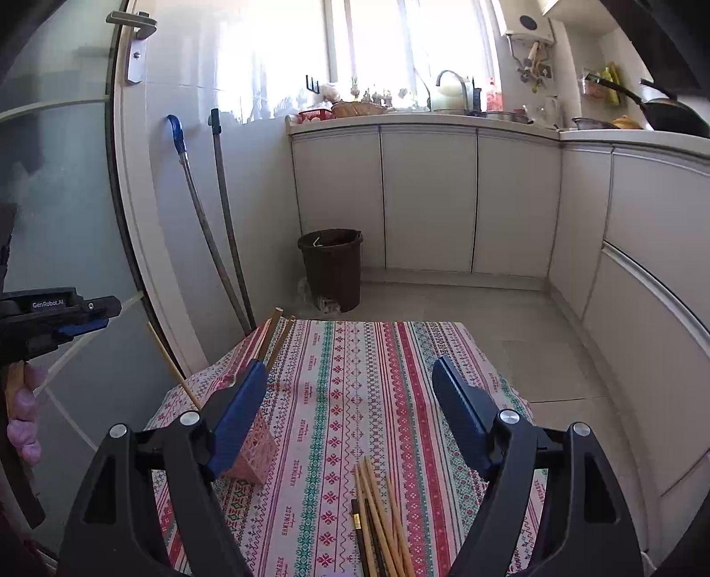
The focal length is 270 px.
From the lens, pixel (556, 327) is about 35 inches away.
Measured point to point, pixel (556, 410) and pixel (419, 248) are 34 inches apart.
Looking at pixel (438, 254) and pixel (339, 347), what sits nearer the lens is pixel (339, 347).
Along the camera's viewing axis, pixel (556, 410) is 22 inches out.
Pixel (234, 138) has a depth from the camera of 29 inches.
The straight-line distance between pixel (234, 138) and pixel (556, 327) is 55 inches.
